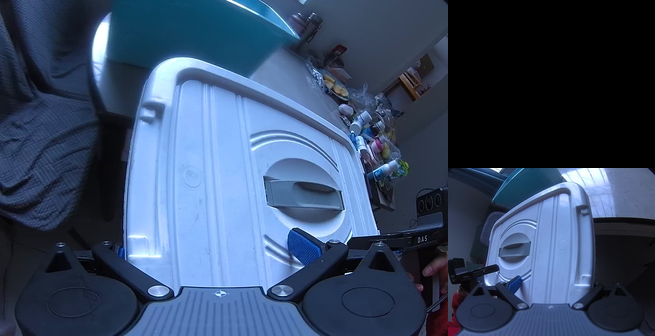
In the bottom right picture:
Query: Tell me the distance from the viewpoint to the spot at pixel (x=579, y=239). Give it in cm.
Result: 10.1 centimetres
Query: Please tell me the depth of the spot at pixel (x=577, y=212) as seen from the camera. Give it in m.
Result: 0.104 metres
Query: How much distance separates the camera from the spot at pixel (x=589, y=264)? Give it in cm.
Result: 9.2 centimetres
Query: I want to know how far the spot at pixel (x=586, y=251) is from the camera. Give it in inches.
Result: 3.8 inches
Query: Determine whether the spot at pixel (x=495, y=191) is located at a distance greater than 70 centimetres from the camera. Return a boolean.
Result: True
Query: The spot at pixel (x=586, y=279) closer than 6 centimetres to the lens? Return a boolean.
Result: False
